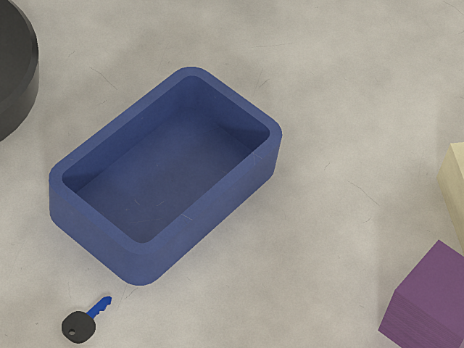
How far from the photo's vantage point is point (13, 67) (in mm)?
761

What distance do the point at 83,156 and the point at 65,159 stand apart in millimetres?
11

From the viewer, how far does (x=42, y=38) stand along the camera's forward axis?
82.6cm

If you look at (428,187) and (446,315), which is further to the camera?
(428,187)

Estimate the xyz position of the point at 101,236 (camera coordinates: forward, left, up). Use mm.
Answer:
(699, 77, -37)

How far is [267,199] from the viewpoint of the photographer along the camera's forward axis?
2.505ft

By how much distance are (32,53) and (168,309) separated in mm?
195

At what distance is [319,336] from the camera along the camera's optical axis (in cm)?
70.7

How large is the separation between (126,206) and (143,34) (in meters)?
0.152

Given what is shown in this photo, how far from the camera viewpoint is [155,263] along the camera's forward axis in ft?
2.298

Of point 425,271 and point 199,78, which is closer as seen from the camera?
point 425,271

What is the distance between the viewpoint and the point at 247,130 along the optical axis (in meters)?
0.772

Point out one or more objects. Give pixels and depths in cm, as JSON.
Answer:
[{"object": "key", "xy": [83, 322], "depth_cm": 69.2}]

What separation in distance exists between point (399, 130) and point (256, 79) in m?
0.105

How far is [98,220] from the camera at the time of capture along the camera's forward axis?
27.45 inches

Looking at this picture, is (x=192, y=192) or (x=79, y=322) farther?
(x=192, y=192)

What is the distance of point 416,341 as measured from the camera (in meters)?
0.694

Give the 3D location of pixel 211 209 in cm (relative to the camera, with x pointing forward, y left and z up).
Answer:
(71.9, 1.3, -2.1)
